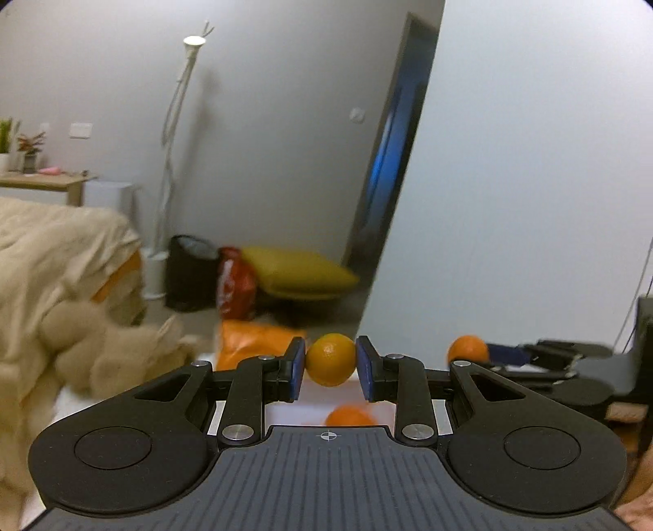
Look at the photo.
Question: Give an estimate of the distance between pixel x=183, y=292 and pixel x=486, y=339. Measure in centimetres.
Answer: About 148.9 centimetres, straight-line.

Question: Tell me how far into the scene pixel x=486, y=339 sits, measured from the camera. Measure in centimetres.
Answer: Roughly 63.1 centimetres from the viewpoint.

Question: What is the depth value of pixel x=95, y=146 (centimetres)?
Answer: 132.7 centimetres from the camera.

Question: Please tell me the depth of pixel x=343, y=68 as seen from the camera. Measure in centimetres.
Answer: 170.6 centimetres, roughly.

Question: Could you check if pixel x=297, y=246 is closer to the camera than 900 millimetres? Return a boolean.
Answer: False

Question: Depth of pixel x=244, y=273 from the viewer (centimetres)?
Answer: Roughly 161.7 centimetres.

